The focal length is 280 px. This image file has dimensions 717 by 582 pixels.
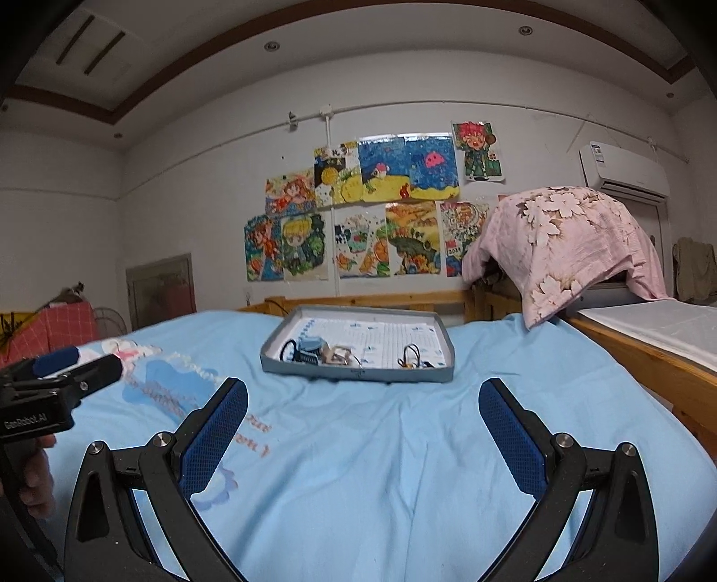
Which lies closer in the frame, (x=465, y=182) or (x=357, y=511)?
(x=357, y=511)

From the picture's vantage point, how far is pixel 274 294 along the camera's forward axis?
149.7 centimetres

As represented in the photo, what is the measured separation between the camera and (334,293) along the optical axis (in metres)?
1.43

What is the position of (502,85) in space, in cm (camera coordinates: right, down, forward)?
(83.2, -128.0, 108.5)

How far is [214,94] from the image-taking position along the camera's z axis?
138.5cm

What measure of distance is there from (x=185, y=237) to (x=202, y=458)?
197.1cm

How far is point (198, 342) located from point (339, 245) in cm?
99.5

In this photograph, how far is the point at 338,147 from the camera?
1325 millimetres

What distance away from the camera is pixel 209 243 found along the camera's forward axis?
1544 millimetres

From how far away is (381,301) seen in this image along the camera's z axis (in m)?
1.35

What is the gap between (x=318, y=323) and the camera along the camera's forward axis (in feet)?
2.20

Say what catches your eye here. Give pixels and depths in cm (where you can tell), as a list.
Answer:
- beige clip [336,356]: 48.3 cm
- wooden rail [359,300]
- pink floral cloth [565,242]: 48.6 cm

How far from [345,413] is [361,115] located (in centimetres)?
150.7

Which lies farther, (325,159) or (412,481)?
(325,159)

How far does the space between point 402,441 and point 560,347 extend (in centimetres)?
30.6

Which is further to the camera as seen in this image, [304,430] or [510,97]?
[510,97]

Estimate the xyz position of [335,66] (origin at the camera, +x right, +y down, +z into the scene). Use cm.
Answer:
(-16.0, -147.5, 125.1)

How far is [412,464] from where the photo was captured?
246 millimetres
